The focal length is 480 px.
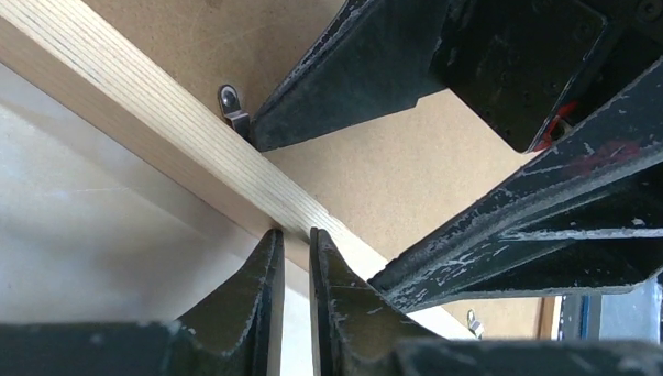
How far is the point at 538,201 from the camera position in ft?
0.307

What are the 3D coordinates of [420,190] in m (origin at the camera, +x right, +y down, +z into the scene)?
(0.041, 0.001, 0.229)

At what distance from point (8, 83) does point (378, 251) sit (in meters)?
0.145

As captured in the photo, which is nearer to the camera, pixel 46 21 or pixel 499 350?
pixel 499 350

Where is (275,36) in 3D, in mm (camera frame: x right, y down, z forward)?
(-19, -50, 154)

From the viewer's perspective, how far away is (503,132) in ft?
0.531

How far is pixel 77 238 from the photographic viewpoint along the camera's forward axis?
0.113 meters

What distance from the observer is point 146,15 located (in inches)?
4.66

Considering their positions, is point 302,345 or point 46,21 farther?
point 302,345

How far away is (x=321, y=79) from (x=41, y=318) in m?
0.095

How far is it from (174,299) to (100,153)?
0.046 m

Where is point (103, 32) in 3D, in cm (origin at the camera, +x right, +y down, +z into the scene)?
(-5.0, -3.4, 9.9)

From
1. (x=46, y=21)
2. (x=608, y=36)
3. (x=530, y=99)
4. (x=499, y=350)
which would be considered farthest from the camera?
(x=530, y=99)

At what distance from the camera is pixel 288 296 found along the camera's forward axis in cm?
16.9

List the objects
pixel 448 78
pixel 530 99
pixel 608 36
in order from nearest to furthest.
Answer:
pixel 608 36, pixel 530 99, pixel 448 78

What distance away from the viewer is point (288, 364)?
0.551ft

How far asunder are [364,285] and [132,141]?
6.8cm

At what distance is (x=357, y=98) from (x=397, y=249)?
0.275ft

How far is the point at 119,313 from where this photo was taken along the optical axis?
0.395 ft

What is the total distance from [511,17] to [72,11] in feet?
0.392

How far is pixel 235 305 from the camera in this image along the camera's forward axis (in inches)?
3.50

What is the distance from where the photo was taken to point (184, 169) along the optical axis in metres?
0.124

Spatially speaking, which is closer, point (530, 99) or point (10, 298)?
point (10, 298)
